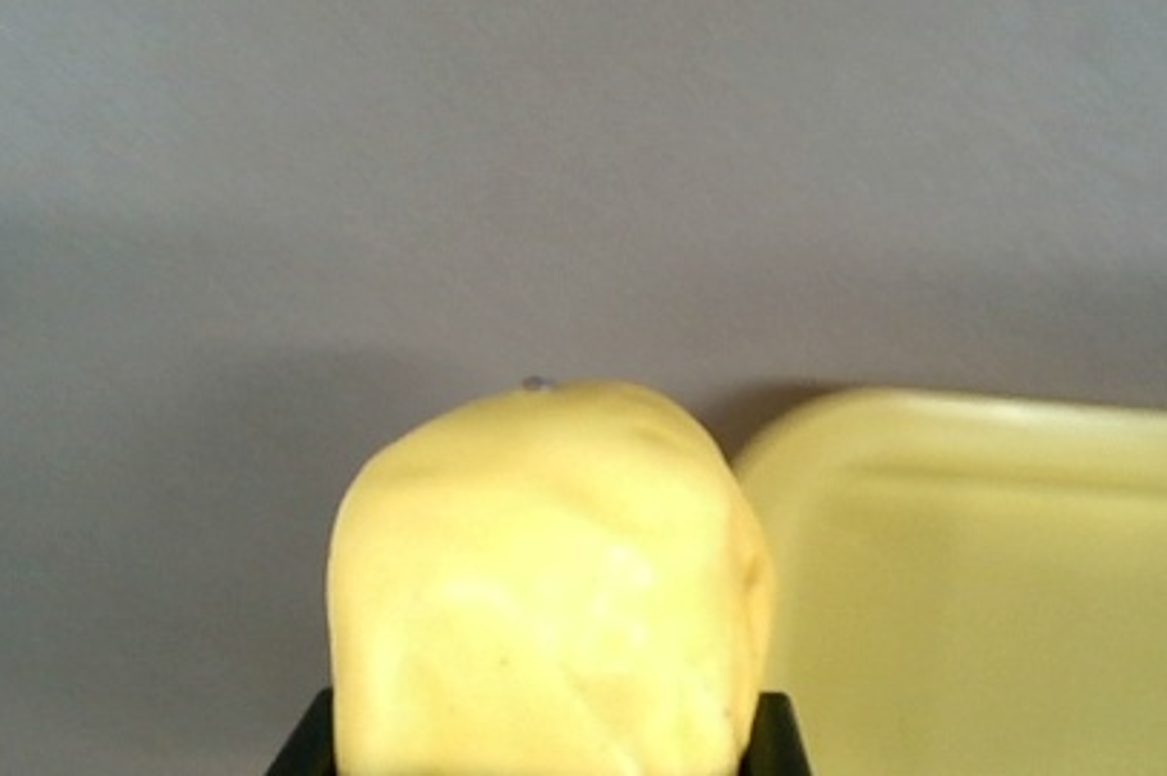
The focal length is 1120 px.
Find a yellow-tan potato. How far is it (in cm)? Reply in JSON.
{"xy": [547, 650], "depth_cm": 13.0}
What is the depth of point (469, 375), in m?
0.253
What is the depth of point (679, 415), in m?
0.153
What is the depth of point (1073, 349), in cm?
25.3
